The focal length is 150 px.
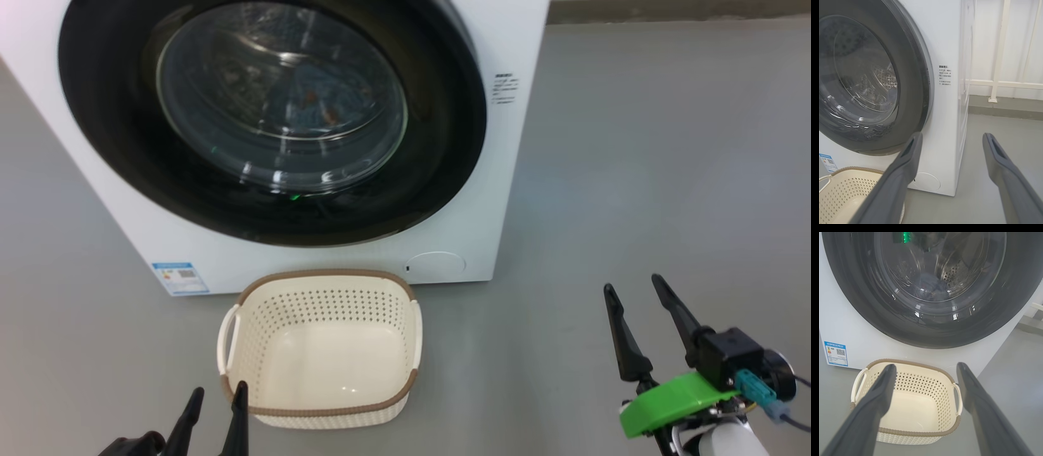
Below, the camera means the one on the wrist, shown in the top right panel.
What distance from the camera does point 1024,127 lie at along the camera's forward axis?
1022 mm

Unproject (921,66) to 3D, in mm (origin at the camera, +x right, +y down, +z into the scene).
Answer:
(-19, -96, 326)

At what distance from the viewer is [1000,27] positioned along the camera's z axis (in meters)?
0.98

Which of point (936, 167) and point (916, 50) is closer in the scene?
point (916, 50)

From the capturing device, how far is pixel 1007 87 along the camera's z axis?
4.026 feet

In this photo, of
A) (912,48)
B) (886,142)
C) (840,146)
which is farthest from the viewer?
(840,146)

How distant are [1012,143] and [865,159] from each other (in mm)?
765

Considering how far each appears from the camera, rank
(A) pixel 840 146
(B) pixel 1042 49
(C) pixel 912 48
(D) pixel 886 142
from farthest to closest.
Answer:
(B) pixel 1042 49 > (A) pixel 840 146 > (D) pixel 886 142 > (C) pixel 912 48

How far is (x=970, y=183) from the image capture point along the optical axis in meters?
0.63

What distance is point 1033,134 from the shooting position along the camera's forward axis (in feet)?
3.05

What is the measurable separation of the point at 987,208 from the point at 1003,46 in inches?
38.71

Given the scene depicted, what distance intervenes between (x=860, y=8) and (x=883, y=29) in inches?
2.43

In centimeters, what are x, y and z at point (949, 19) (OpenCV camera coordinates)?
(3.8, -19.1, 31.1)

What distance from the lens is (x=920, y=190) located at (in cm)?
59.3

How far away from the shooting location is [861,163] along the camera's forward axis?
0.61m

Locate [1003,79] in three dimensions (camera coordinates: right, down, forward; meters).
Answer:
(0.568, -0.256, 1.151)

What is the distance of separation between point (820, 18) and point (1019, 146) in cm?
97.7

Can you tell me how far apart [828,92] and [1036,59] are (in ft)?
4.08

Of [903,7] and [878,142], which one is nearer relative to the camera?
[903,7]

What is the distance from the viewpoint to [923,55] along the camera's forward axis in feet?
1.07

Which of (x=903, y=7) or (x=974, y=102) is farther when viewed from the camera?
(x=974, y=102)

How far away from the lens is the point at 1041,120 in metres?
1.10

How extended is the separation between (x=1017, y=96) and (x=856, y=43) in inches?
49.25
